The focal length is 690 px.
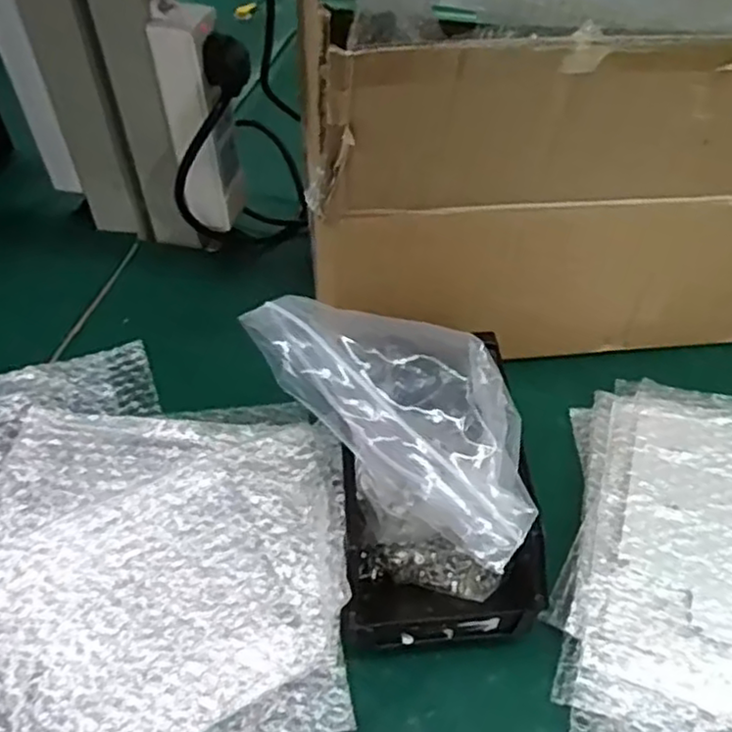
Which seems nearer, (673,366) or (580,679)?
(580,679)

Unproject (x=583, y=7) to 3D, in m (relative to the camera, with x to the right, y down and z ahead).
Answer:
(0.151, -0.249, 0.452)

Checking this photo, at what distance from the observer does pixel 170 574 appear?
1.301 feet

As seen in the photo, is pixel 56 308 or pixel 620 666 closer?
pixel 620 666

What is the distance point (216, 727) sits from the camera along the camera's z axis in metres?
0.353

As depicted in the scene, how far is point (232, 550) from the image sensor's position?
0.402 m

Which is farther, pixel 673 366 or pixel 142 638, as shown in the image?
pixel 673 366

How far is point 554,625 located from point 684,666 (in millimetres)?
69

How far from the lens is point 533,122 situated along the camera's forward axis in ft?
1.147

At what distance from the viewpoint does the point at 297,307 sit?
0.373m

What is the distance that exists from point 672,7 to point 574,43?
18.7 centimetres

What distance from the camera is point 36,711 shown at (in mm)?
358

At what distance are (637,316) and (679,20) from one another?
0.209 metres

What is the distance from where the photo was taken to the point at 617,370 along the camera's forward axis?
532 millimetres

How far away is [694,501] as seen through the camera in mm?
420

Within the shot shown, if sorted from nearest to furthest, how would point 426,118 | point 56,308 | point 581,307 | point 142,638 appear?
1. point 426,118
2. point 142,638
3. point 581,307
4. point 56,308

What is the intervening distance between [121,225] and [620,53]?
0.447 meters

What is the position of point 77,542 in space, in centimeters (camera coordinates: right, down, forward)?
(-16.1, 9.8, 40.8)

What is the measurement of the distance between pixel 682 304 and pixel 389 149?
27.9 cm

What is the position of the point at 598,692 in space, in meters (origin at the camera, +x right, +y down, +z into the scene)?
(0.121, 0.168, 0.359)

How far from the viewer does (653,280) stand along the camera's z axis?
1.564ft

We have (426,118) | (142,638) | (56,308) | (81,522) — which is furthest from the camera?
(56,308)

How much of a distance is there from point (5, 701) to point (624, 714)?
12.14 inches
